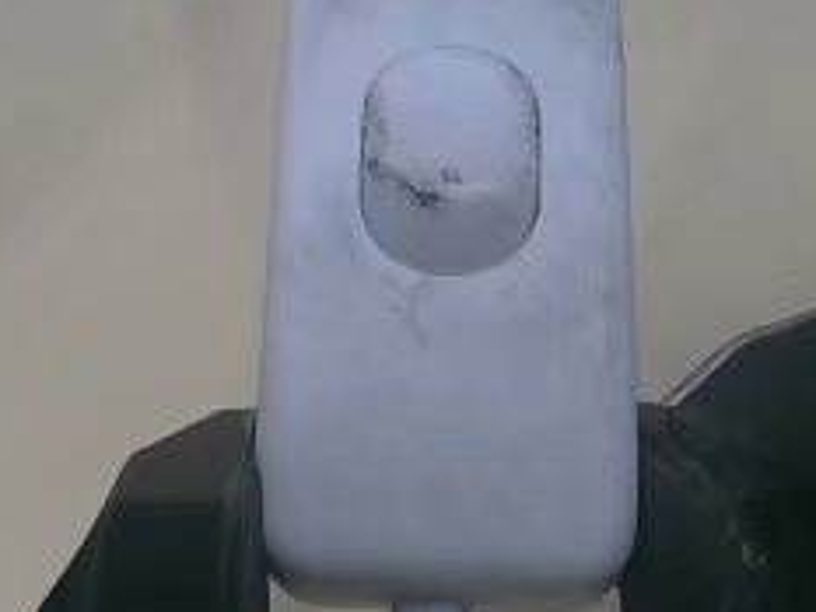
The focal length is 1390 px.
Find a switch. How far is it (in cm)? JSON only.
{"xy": [453, 239], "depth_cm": 8.7}
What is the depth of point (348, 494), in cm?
8.6
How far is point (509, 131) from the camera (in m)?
0.089
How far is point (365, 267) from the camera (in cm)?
8.9
